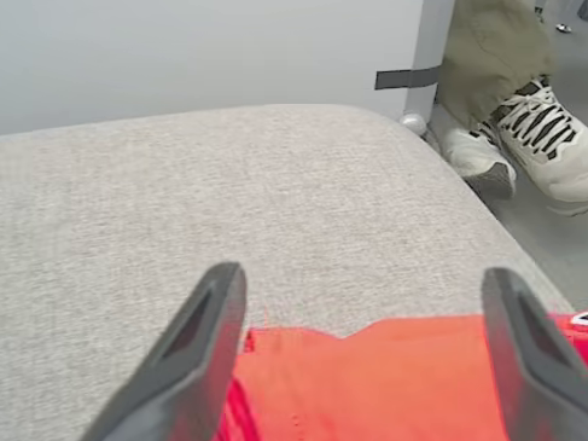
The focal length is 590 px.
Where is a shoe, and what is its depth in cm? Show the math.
Position in the image: (575, 164)
Endpoints: (527, 174), (583, 124)
Size in pixels = √((583 − 527)² + (174 − 124)²) = 75 px
Real size ≈ 10.4 cm
Depth = focal length × real size ÷ size in pixels = 590 × 10.4 ÷ 75 = 81.8 cm
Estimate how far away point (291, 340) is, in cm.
21.2
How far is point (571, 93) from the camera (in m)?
1.404
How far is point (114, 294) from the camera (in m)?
0.256
